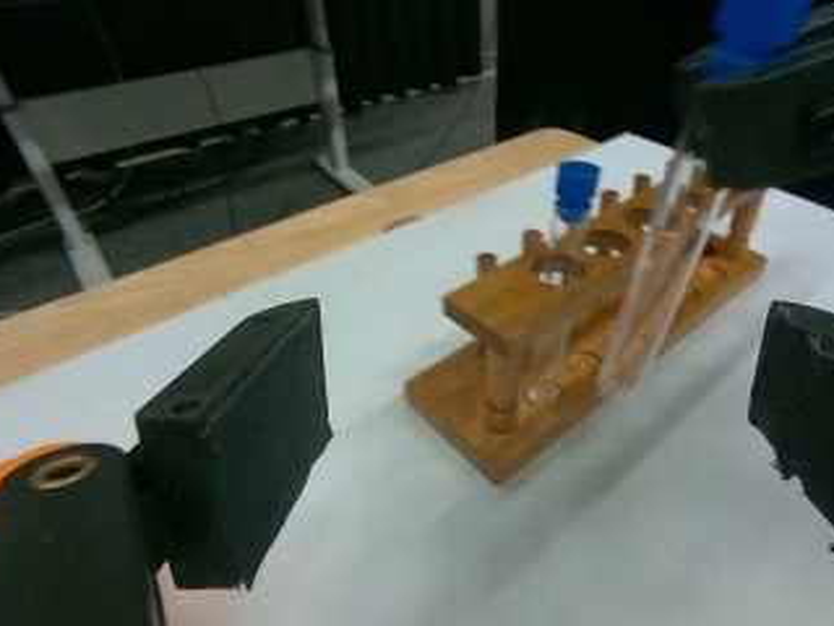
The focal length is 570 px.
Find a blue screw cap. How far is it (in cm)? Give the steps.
Location: (577, 173)
Endpoints: (571, 223), (580, 161)
Size in the image = sqrt((580 - 571)^2 + (223 - 161)^2) = 63 px
Actual size ≈ 2.3 cm
Distance from the camera = focal length * actual size / size in the image = 570 * 2.3 / 63 = 20.8 cm
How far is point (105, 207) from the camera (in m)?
1.676
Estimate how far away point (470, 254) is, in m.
0.388
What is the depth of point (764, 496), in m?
0.245
